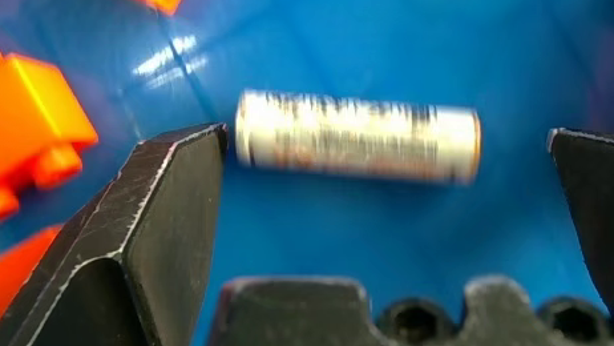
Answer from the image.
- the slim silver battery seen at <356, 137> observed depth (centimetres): 10
